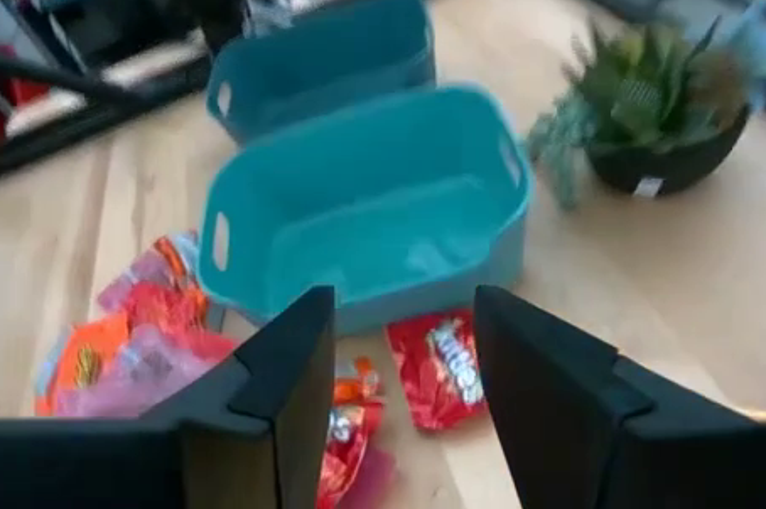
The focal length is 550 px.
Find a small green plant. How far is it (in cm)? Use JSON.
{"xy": [667, 88], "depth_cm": 29.7}
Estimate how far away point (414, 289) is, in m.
0.309
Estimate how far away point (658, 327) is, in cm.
30.1
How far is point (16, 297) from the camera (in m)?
0.499
